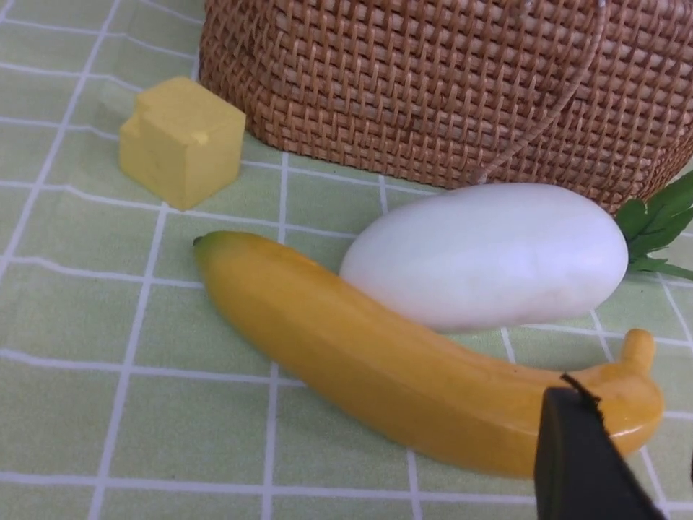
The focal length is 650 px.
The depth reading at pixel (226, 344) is 25 cm.
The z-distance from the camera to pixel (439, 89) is 30 cm.
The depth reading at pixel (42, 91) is 32 cm.
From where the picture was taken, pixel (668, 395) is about 28 cm away.
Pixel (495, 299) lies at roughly 25 cm from the camera.
